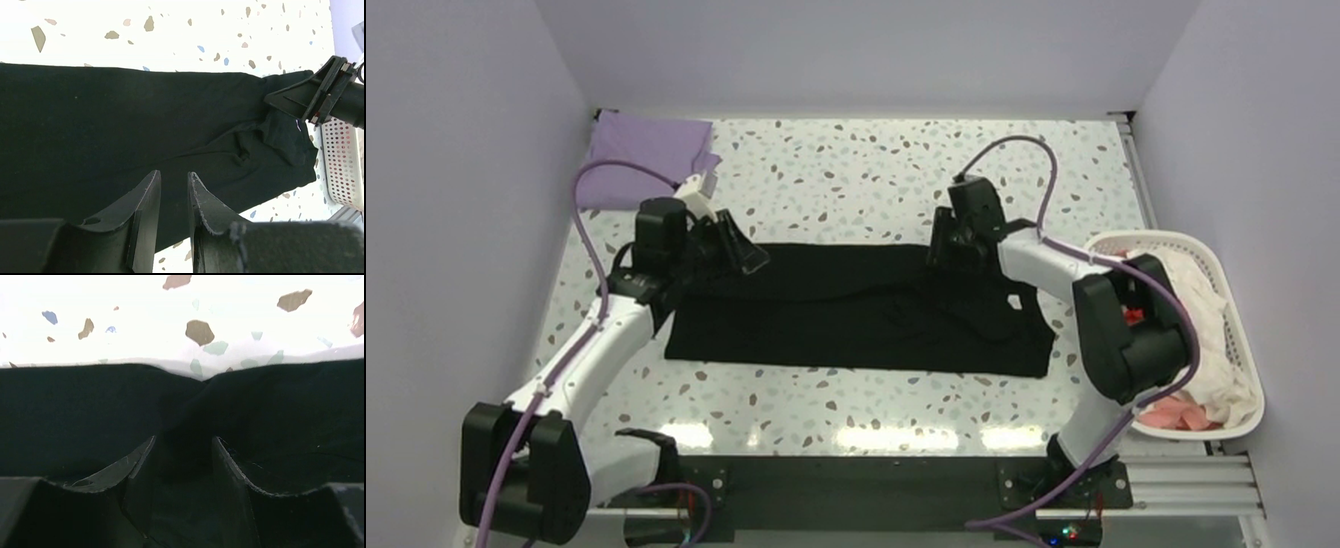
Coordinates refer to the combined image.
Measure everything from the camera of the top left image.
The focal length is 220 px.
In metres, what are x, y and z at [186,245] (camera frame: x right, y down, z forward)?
(0.001, 0.156, 0.322)

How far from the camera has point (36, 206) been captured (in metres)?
0.217

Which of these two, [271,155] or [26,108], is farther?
[271,155]

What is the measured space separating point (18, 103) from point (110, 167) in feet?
0.363

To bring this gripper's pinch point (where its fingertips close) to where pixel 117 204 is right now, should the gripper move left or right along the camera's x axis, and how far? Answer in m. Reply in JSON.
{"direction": "left", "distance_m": 0.019}

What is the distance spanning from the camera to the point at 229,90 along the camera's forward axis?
14.64 inches

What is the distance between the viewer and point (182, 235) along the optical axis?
0.316 meters

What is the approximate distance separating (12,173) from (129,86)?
0.152 metres

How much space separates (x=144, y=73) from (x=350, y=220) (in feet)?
2.462

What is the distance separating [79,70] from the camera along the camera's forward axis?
243 millimetres

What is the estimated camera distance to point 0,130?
20.3cm

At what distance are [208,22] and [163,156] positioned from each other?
235 millimetres

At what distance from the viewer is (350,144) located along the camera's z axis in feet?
1.697

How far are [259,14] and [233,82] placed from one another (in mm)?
184

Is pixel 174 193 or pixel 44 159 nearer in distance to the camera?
pixel 44 159

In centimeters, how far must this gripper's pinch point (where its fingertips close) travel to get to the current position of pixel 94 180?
14.0

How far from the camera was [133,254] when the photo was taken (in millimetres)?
74

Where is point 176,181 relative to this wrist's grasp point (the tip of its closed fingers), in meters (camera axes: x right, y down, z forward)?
(-0.005, 0.036, 0.164)

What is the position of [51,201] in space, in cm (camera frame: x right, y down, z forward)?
(-13.7, 6.4, 22.3)

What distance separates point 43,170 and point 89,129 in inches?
2.38

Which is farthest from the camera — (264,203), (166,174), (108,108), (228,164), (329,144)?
(329,144)

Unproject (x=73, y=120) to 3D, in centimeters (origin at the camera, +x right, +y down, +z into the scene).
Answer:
(-12.1, -1.9, 23.8)

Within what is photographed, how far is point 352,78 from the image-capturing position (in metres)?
0.303

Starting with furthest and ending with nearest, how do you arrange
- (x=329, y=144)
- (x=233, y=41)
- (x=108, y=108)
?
(x=329, y=144), (x=233, y=41), (x=108, y=108)

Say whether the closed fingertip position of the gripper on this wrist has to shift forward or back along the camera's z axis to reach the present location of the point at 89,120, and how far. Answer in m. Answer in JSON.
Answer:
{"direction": "forward", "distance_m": 0.099}

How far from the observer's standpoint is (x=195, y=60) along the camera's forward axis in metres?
0.344
